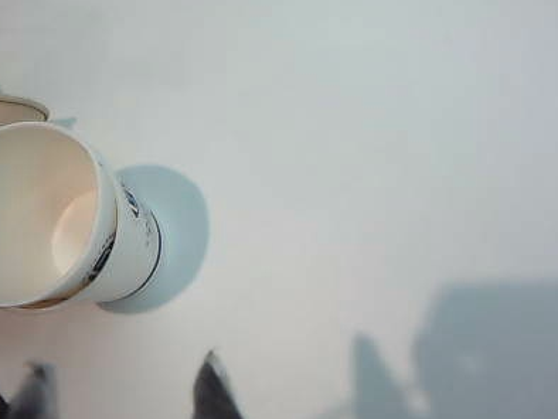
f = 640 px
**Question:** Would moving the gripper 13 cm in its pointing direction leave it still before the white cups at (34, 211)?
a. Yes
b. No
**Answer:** a. Yes

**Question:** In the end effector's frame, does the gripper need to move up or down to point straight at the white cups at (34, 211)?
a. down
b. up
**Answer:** a. down

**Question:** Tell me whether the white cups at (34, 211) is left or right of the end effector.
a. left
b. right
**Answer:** a. left

